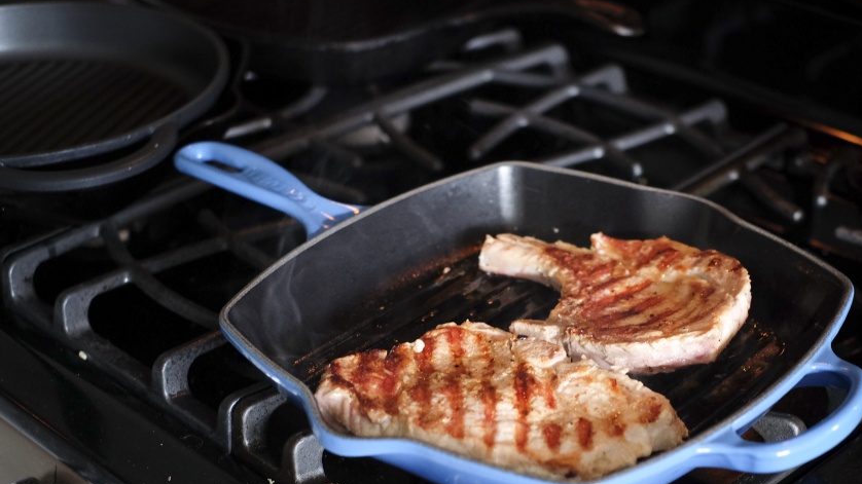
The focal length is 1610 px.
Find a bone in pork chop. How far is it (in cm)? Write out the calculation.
Pixel: (501, 404)
Edge pixels: (324, 375), (685, 429)
Apparent span = sqrt((685 - 324)**2 + (429 - 375)**2) = 365 px
Real span ~ 17.9 cm
Depth = focal length * real span / apparent span = 1610 * 17.9 / 365 = 79.0 cm
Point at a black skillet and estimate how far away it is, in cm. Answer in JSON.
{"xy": [449, 285], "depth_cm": 92.6}
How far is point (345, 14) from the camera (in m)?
1.204
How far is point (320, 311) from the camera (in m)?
0.892
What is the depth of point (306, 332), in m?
0.880
